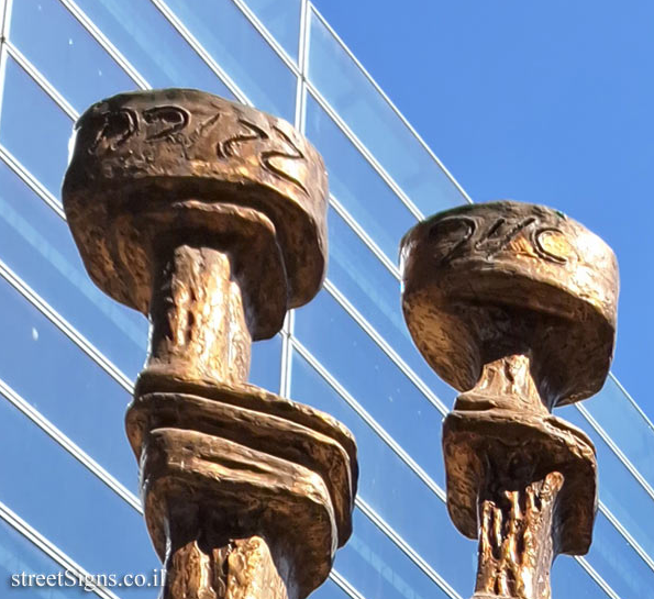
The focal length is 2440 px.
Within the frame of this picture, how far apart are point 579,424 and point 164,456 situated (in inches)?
709

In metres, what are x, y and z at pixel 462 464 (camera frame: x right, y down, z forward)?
(0.28, 0.35, 5.11)

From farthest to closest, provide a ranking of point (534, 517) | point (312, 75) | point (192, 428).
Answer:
point (312, 75)
point (534, 517)
point (192, 428)

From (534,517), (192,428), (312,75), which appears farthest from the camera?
(312,75)

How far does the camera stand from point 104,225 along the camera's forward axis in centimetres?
444

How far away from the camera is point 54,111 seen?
49.6 ft

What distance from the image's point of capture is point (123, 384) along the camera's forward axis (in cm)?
1481

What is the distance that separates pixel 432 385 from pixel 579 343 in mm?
14132

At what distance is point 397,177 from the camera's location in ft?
65.2

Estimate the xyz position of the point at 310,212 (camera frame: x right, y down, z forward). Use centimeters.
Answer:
(-3, -16, 440)

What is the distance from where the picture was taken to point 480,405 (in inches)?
200

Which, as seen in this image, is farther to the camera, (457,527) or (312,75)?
(312,75)

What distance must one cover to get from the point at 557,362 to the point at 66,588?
337 inches

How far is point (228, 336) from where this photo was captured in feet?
14.0

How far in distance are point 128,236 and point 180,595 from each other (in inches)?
31.4

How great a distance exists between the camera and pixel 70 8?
15609 millimetres

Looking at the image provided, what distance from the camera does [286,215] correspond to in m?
4.40

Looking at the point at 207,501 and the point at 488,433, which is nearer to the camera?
the point at 207,501

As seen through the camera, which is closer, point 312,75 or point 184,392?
point 184,392

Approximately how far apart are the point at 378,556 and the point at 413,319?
40.1 feet

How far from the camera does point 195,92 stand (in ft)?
14.7

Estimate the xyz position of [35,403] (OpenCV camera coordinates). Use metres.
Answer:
(-1.65, 0.59, 13.83)

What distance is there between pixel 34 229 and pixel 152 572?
7.08ft
